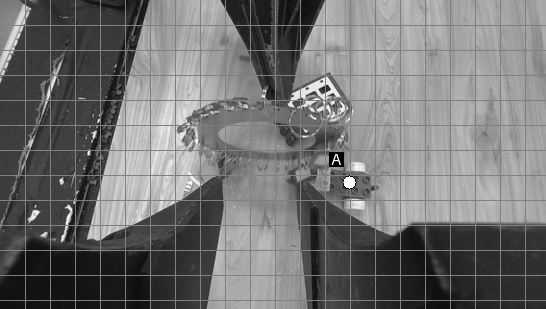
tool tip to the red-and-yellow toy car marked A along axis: 11.5 cm
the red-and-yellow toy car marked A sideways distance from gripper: 10.7 cm to the right
